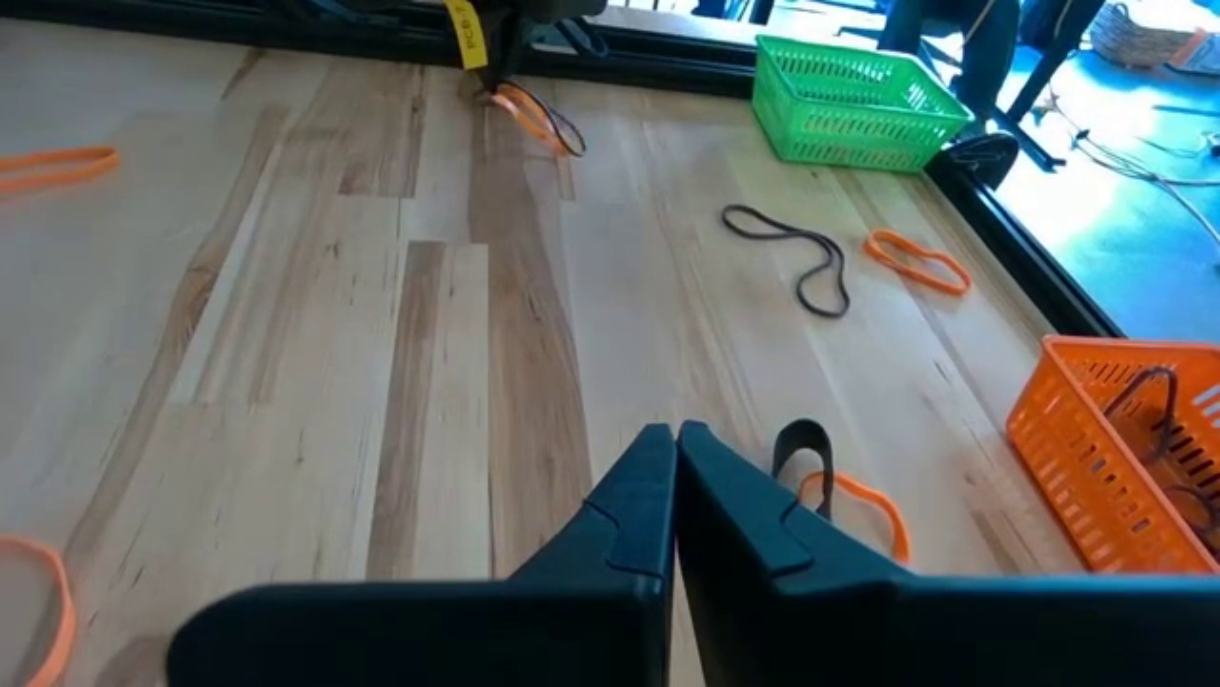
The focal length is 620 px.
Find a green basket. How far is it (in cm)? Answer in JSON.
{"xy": [853, 107], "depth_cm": 44.8}
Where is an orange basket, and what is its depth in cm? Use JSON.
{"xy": [1119, 514], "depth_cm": 26.0}
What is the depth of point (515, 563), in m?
0.235
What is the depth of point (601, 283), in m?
0.352
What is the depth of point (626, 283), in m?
0.356
